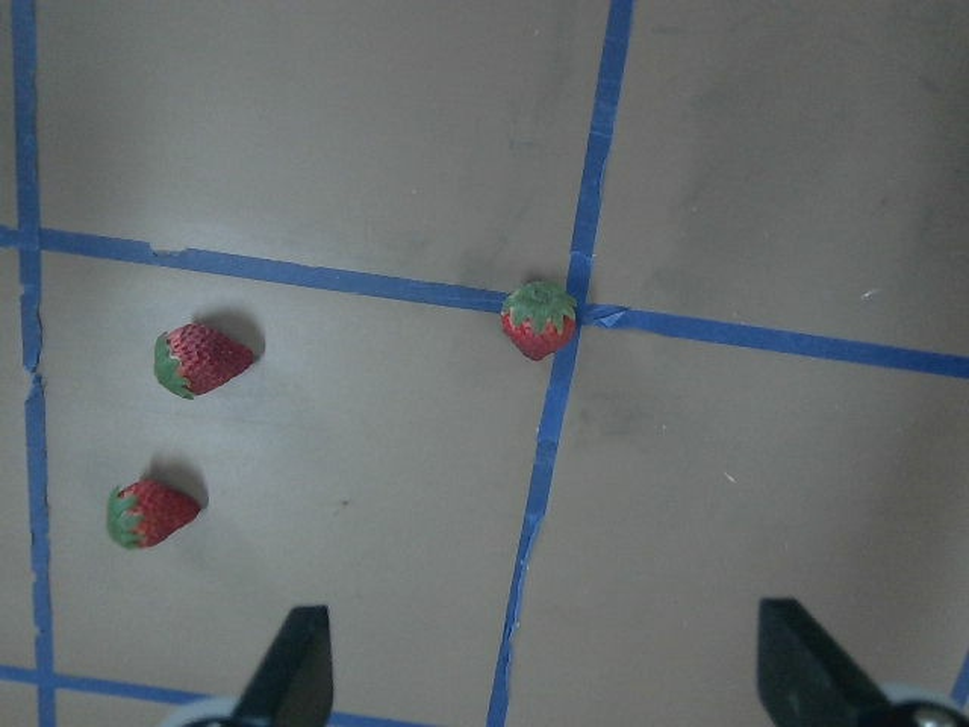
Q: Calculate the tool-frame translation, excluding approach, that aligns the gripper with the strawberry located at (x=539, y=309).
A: 0.8 cm to the right; 6.7 cm up
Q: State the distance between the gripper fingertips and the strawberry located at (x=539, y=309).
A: 14.9 cm
